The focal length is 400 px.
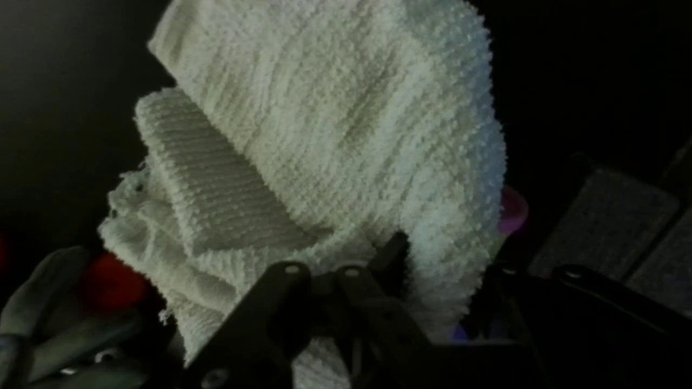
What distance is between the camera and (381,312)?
3.80 inches

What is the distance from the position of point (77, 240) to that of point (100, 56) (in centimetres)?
11.9

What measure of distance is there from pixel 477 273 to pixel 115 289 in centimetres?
23.7

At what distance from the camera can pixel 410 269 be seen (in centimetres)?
14.0

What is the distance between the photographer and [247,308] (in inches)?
4.12

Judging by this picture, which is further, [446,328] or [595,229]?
[595,229]

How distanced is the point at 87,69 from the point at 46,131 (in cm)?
4.6

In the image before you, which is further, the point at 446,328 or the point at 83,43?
the point at 83,43

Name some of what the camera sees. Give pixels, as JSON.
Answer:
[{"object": "cloth", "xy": [335, 125]}, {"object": "pink-rimmed cup", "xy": [512, 210]}]

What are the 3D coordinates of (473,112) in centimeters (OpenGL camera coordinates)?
(4.1, 2.7, -12.9)

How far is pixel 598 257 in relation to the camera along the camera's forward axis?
23.0cm

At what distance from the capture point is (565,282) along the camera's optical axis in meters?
0.119

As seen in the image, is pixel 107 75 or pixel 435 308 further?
pixel 107 75

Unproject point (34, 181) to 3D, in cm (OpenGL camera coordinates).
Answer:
(-18.2, 0.9, -23.1)

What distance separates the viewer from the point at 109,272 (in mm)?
255

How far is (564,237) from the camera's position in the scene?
226 mm

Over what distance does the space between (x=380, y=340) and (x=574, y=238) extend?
18.5 cm

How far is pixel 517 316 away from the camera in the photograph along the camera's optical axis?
0.100m
